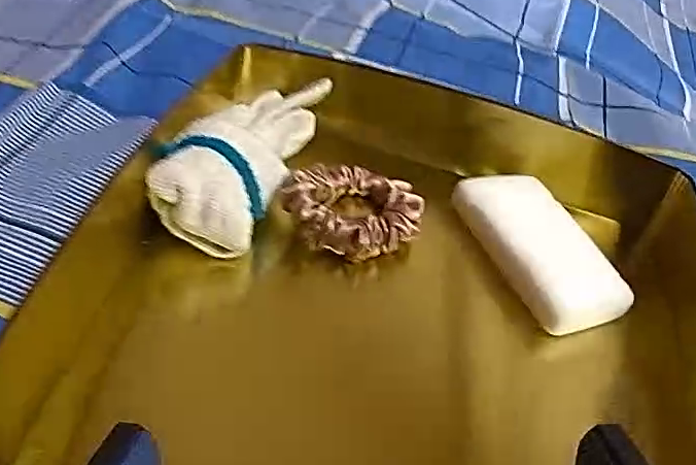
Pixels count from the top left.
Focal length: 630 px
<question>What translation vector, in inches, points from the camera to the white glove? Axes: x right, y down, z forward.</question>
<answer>(-2.4, -1.4, 10.6)</answer>
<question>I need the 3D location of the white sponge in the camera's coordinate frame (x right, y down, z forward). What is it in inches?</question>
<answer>(3.3, 0.0, 11.6)</answer>
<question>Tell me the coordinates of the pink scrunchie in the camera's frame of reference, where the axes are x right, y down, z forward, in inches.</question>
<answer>(-0.3, -0.8, 12.4)</answer>
